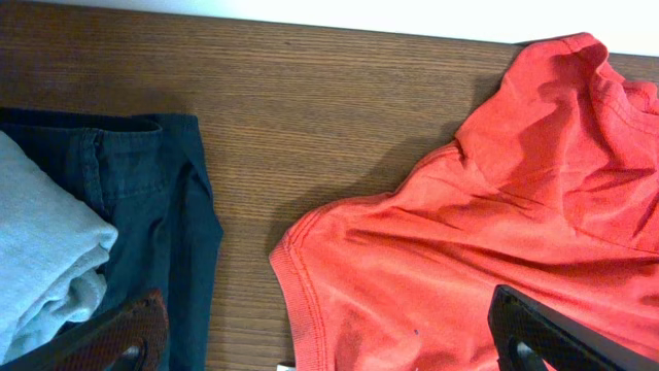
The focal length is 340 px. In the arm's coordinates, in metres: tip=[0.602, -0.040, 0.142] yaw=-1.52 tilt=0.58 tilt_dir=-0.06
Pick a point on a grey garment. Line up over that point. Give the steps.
Grey garment: at (58, 238)
Spot straight below the gripper: (314, 258)
Gap right in the picture ~ -0.123 m
Gap up in the picture ~ 0.015 m
Picture right, in the arm's axes = (cos(yaw), sin(yaw)) = (cos(-1.52), sin(-1.52)) = (0.051, -0.999)
Picture up, in the arm's axes = (-sin(yaw), cos(yaw)) = (0.999, 0.051)
Move = gap right * picture right + gap up * picture up = -0.123 * (0.051, -0.999) + 0.015 * (0.999, 0.051) = (0.009, 0.124) m
Goal = tip + move = (0.602, -0.040) + (0.009, 0.124) = (0.611, 0.084) m
Distance to move = sqrt(0.009**2 + 0.124**2) = 0.124 m
Lined up before moving (within 0.02 m)? 0.124 >= 0.02, so no
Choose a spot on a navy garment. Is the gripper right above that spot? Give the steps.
Navy garment: at (125, 161)
Spot straight below the gripper: (314, 258)
Gap right in the picture ~ -0.109 m
Gap up in the picture ~ 0.058 m
Picture right, in the arm's axes = (cos(yaw), sin(yaw)) = (cos(-1.52), sin(-1.52)) = (0.051, -0.999)
Picture up, in the arm's axes = (-sin(yaw), cos(yaw)) = (0.999, 0.051)
Move = gap right * picture right + gap up * picture up = -0.109 * (0.051, -0.999) + 0.058 * (0.999, 0.051) = (0.052, 0.112) m
Goal = tip + move = (0.602, -0.040) + (0.052, 0.112) = (0.654, 0.072) m
Distance to move = sqrt(0.052**2 + 0.112**2) = 0.123 m
Lined up (within 0.02 m)? 0.123 >= 0.02, so no
